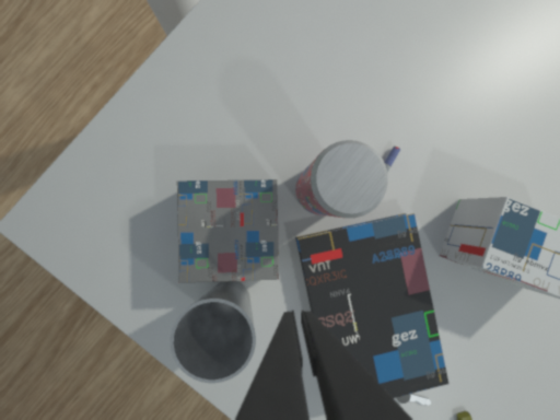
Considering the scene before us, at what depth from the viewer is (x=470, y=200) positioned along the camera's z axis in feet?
1.054

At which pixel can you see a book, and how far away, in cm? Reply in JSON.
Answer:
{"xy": [376, 300], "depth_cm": 31.6}

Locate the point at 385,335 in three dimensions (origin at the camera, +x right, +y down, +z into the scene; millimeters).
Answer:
(131, 155, 317)

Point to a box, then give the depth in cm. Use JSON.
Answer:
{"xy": [228, 230], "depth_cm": 27.7}

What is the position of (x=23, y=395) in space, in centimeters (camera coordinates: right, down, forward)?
(-92.3, 66.7, 91.8)

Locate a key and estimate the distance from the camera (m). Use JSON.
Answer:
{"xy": [413, 398], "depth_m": 0.337}

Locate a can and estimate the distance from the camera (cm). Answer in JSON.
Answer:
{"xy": [343, 181], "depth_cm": 21.0}

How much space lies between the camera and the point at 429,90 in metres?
0.340

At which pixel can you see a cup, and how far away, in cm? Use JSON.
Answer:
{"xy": [216, 334], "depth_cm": 29.1}

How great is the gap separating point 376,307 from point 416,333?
0.060m

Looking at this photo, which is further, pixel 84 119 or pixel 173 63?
pixel 84 119

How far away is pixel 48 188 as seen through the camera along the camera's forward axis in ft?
1.033

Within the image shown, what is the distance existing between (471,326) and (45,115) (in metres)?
1.340

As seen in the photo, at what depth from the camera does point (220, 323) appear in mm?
313

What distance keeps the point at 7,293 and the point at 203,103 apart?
1.145 meters

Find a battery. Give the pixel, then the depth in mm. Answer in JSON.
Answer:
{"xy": [392, 158], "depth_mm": 327}

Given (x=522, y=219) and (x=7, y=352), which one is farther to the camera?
(x=7, y=352)

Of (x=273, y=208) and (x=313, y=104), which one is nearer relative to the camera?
(x=273, y=208)

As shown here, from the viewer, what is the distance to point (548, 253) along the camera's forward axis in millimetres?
277

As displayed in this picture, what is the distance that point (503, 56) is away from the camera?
0.345m

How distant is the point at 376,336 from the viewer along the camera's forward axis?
1.037 ft

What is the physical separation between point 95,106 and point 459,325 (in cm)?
120.6

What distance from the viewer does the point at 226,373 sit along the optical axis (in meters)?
0.232
